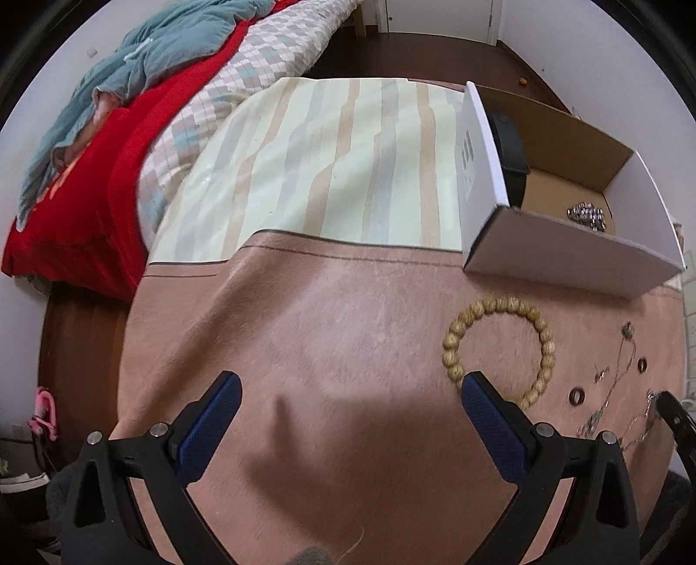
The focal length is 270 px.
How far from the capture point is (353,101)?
223mm

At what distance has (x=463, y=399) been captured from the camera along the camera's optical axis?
0.352ft

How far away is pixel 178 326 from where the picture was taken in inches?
6.50

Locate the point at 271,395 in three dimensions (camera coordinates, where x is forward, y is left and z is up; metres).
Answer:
(0.146, 0.047, -0.060)

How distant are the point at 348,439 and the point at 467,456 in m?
0.071

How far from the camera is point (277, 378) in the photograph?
149 millimetres

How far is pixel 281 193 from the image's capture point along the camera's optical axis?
18.7 centimetres

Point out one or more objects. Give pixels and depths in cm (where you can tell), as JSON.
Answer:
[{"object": "box", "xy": [565, 257], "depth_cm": 11.2}, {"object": "striped cloth", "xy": [326, 165], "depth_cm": 19.1}, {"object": "bead bracelet", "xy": [500, 343]}, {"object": "red cover", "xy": [87, 173]}]

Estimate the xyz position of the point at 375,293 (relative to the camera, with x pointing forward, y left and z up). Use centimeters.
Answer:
(16.0, -1.5, 0.1)

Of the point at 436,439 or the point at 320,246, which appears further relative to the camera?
the point at 320,246

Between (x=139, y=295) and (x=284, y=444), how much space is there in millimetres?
174

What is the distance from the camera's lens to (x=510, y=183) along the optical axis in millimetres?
135

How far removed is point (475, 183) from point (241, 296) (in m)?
0.151

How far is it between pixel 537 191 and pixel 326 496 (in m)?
0.270

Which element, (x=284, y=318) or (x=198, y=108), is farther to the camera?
(x=198, y=108)

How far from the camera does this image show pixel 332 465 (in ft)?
0.428

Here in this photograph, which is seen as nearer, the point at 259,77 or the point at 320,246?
the point at 320,246

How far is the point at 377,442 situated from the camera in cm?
13.3
